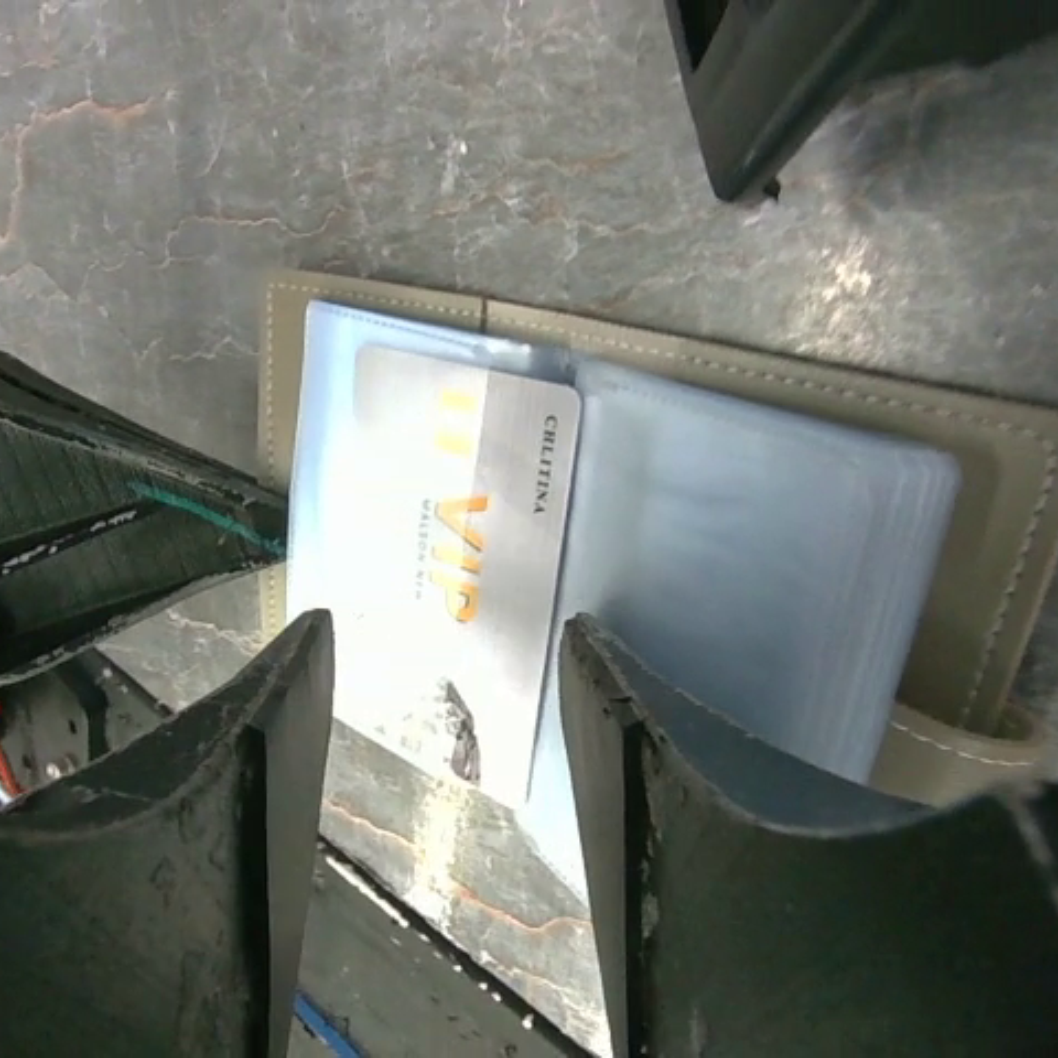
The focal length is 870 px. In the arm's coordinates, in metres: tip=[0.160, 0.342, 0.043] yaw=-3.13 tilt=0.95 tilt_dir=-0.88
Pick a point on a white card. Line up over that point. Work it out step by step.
White card: pixel (448, 497)
Spot straight below the gripper: (513, 609)
Error right in the picture ≈ -0.016 m
Error up in the picture ≈ 0.020 m
Picture right, in the arm's axes = (cos(yaw), sin(yaw)) = (cos(-3.13), sin(-3.13)) = (-1.000, -0.012)
Picture up, in the arm's axes = (-sin(yaw), cos(yaw)) = (0.012, -1.000)
Move = error right × picture right + error up × picture up = -0.016 × (-1.000, -0.012) + 0.020 × (0.012, -1.000) = (0.016, -0.020) m
New position = tip + move = (0.160, 0.342) + (0.016, -0.020) = (0.176, 0.322) m
Distance to move = √(0.016² + (-0.020)²) = 0.026 m
Lined up before moving (within 0.02 m)? 0.026 ≥ 0.02, so no
